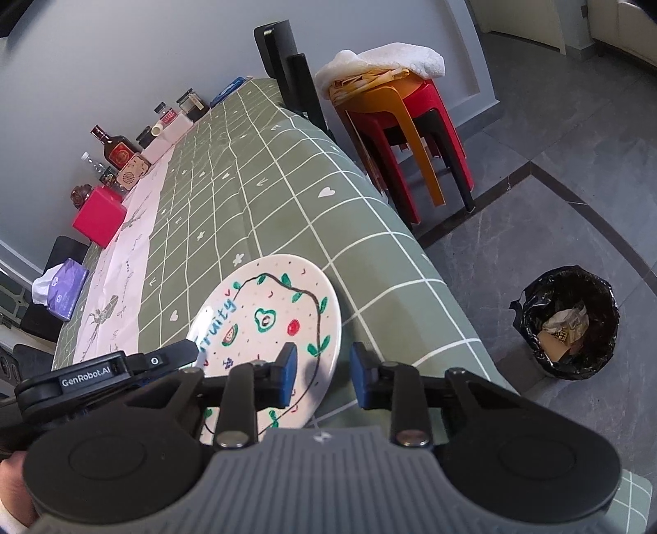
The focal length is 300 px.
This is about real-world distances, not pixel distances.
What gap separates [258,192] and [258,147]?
0.108m

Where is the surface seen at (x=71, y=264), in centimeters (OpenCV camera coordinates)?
(-67.5, -3.2, 62.1)

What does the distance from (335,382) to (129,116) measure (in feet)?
3.494

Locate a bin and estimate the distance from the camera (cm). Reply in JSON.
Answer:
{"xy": [569, 323], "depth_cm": 55.0}

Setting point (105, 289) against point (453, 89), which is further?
point (453, 89)

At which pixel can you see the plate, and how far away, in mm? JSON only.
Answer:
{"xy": [271, 316], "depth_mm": 212}

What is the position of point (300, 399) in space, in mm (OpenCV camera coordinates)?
(-13, 69, 163)

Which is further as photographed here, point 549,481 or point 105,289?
point 105,289

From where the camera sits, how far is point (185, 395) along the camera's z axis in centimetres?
7.0

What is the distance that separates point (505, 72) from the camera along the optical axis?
1296 millimetres

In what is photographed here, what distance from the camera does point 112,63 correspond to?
62.2 centimetres

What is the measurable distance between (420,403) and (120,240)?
27.36 inches

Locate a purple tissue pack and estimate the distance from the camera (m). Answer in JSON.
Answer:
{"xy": [62, 294], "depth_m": 0.584}

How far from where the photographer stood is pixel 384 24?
0.806m

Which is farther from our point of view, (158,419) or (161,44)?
(161,44)

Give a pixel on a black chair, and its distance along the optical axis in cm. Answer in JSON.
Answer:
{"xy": [292, 82], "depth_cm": 43.2}

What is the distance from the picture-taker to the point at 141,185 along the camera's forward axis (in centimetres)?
75.9

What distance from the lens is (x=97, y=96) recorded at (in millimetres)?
672

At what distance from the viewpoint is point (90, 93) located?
65.3 centimetres

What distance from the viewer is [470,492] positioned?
0.122 ft

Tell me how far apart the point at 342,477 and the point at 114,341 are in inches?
17.01

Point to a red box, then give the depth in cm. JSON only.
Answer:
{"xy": [99, 216], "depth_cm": 62.5}
